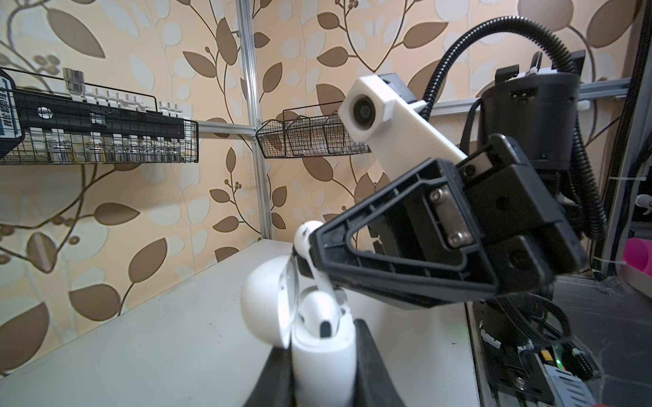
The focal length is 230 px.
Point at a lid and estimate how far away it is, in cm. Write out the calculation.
Location: (270, 289)
Edge pixels: (241, 294), (297, 303)
Size in pixels = √((297 − 241)² + (303 − 294)²) = 57 px
Actual size ≈ 2.0 cm
Distance = focal length × actual size / size in pixels = 230 × 2.0 / 57 = 8.1 cm
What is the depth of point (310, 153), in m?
0.707
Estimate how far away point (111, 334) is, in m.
0.460
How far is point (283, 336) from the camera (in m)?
0.071
